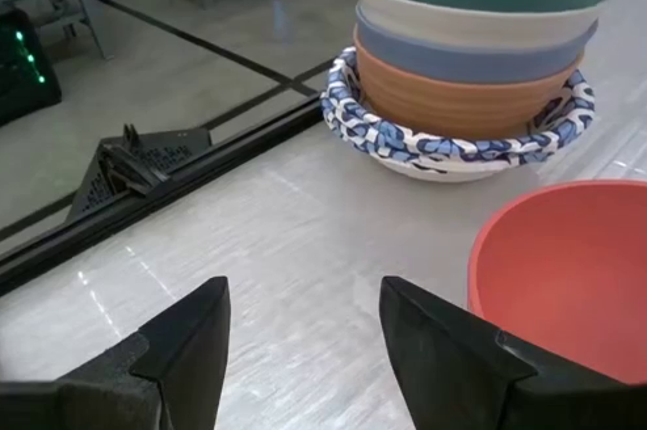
Is the gripper to the left of the red bowl at <589, 273> in the image? Yep
how far ahead along the gripper direction is the red bowl at <589, 273>
Give it in cm. I'd say 10.7cm.
